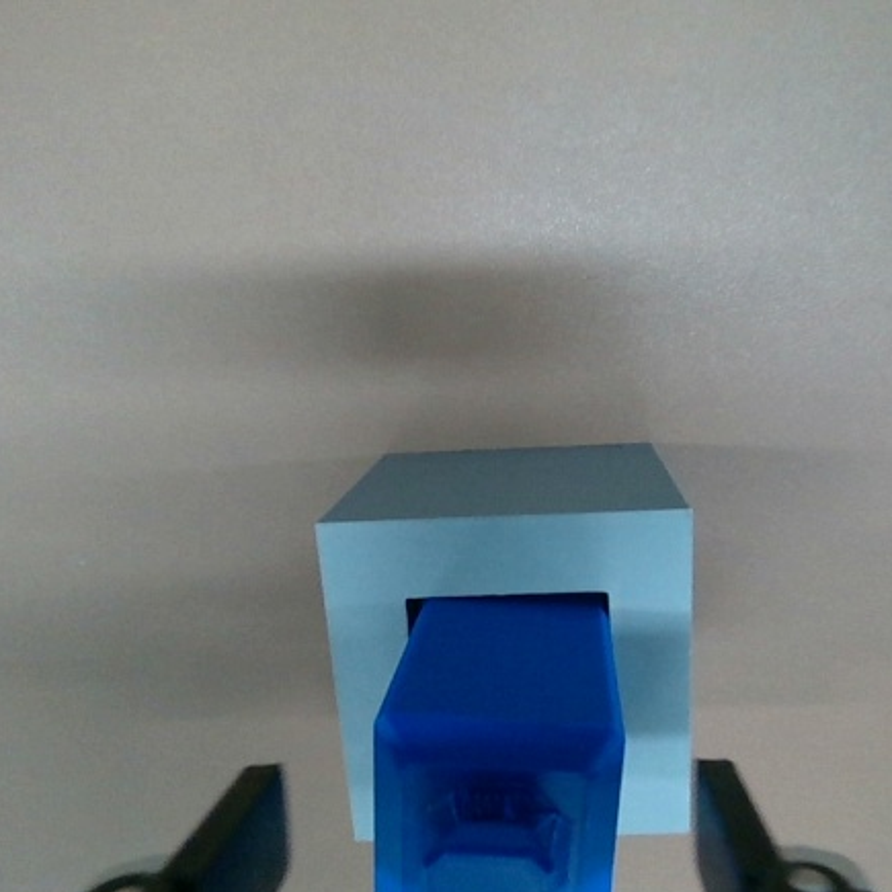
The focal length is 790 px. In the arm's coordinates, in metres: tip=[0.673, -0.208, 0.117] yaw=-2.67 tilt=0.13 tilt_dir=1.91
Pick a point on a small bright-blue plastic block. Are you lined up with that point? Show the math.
Small bright-blue plastic block: pixel (499, 737)
Going straight down, the gripper lands at: (496, 764)
Gap right in the image ≈ 0.001 m
Gap up in the image ≈ 0.012 m
Image right, in the arm's axes = (cos(yaw), sin(yaw)) = (cos(-2.67), sin(-2.67)) = (-0.891, -0.454)
Image up, in the arm's axes = (-sin(yaw), cos(yaw)) = (0.454, -0.891)
Move = gap right · image right + gap up · image up = 0.001 · (-0.891, -0.454) + 0.012 · (0.454, -0.891) = (0.005, -0.011) m
Target = tip + move = (0.673, -0.208) + (0.005, -0.011) = (0.678, -0.219) m
Distance to move = √(0.005² + (-0.011)²) = 0.012 m
Lined up (within 0.02 m)? 0.012 < 0.02, so yes
